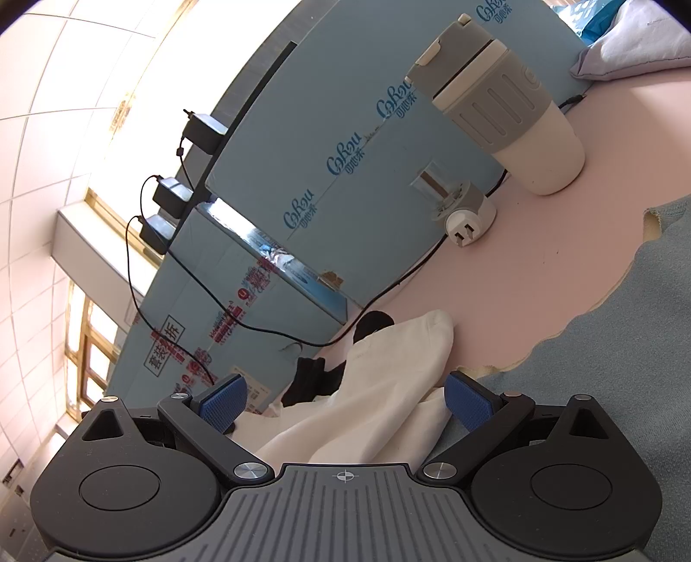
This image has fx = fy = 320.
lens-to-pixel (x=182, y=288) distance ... 44.6 cm
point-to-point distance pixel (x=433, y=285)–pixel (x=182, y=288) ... 36.1 cm
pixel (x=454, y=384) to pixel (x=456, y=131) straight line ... 30.0 cm
